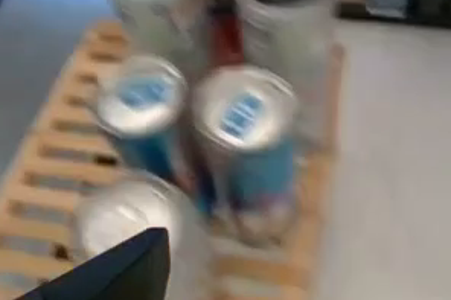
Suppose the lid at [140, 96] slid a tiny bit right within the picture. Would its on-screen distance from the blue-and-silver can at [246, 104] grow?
No
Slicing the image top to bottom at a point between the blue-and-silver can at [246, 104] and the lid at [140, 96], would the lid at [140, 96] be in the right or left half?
Left
